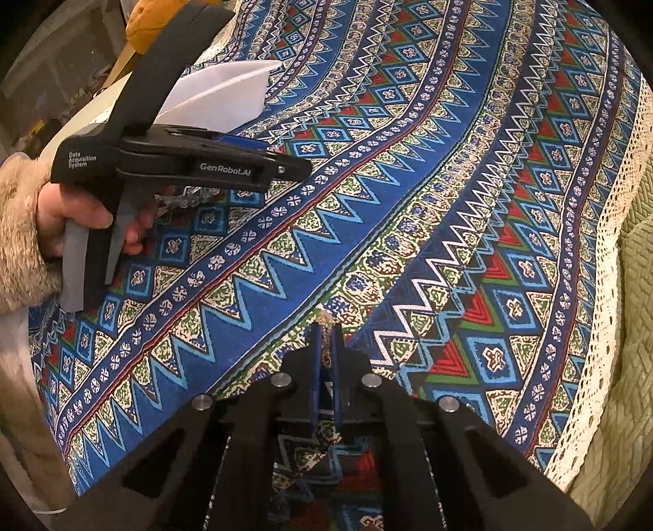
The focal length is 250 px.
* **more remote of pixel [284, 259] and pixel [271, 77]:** pixel [271, 77]
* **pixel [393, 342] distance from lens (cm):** 12.0
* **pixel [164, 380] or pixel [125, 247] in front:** pixel [164, 380]
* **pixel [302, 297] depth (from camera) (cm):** 13.6
